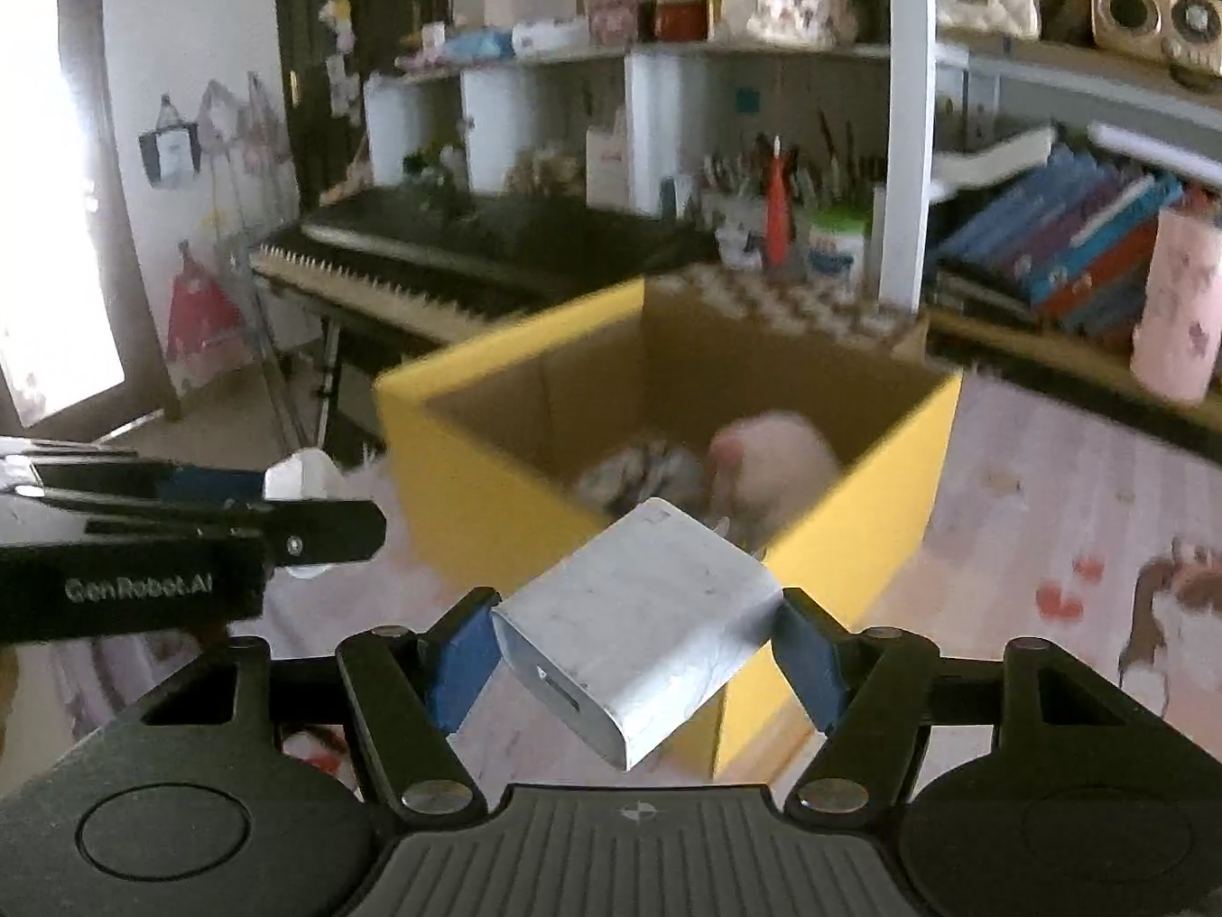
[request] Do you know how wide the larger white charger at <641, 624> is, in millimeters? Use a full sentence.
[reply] For the larger white charger at <641, 624>, the width is 48 mm.
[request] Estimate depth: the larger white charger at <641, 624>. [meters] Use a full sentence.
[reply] The range from the camera to the larger white charger at <641, 624> is 0.121 m.
